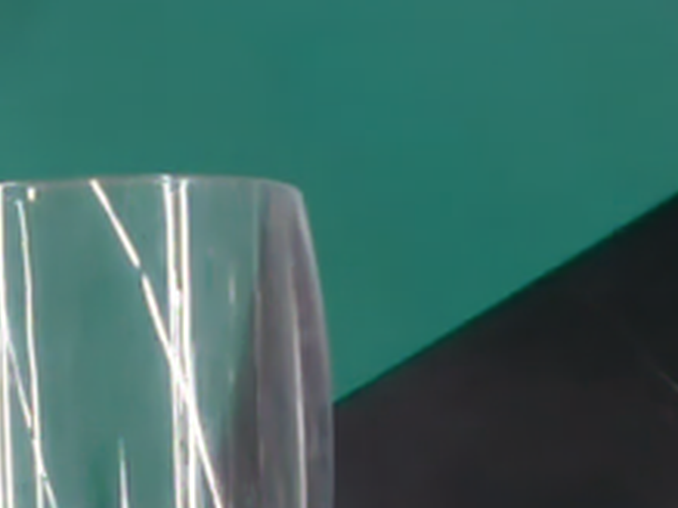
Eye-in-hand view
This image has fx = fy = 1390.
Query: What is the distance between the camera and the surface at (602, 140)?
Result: 473 mm
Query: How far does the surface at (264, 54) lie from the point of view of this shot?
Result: 434 mm
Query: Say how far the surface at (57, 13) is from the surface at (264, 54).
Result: 64 mm
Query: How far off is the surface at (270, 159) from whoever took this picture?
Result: 455 mm
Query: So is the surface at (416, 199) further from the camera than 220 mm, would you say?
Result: yes
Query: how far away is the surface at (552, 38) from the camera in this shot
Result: 449 mm
